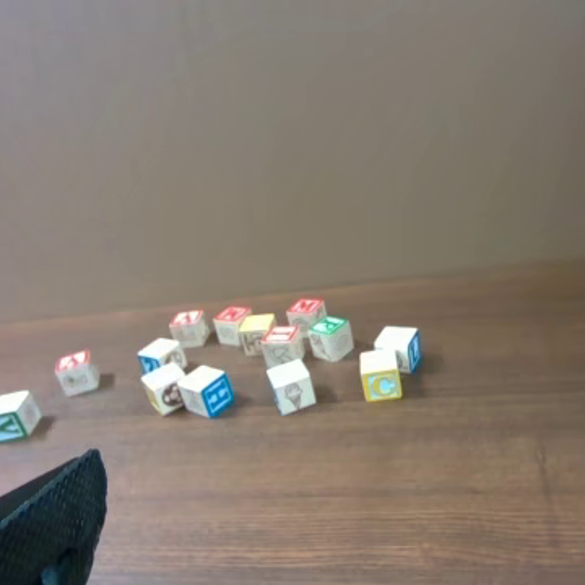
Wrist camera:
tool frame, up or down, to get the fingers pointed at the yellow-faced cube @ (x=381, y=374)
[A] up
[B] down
B
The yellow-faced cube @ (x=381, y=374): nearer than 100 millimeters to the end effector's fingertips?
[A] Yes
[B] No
B
